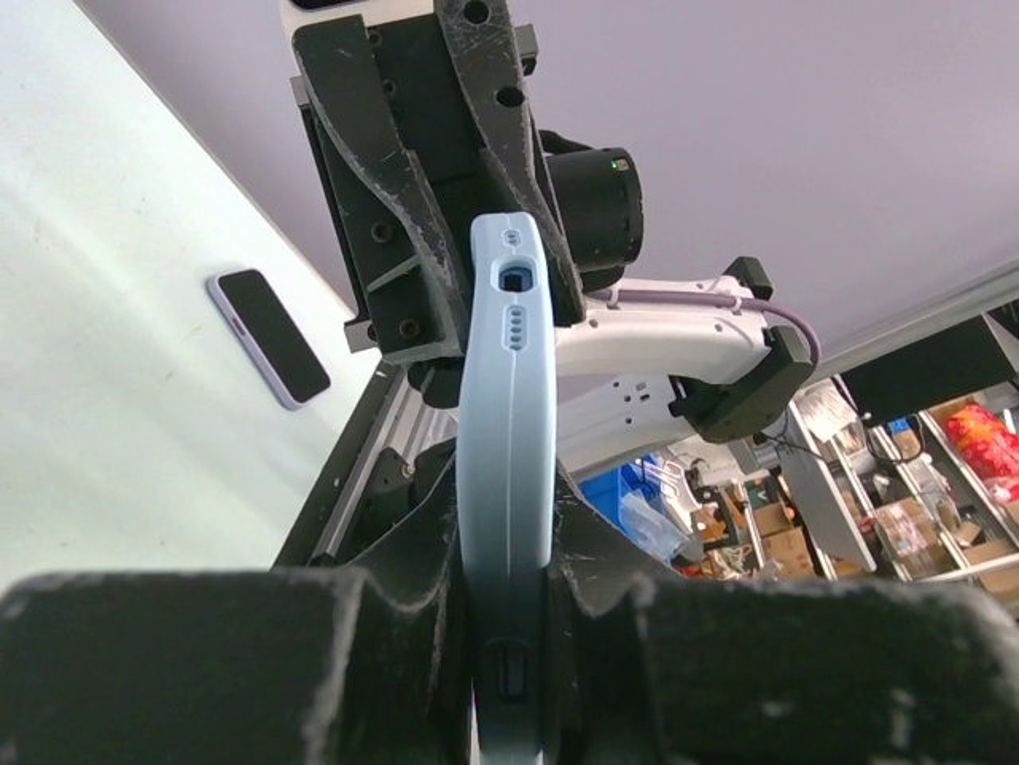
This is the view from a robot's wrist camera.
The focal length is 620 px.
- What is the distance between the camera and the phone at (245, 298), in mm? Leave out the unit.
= 618
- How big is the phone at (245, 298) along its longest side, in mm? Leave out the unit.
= 147
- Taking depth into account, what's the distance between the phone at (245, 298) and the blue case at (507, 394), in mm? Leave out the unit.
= 606
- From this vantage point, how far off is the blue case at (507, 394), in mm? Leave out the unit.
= 82
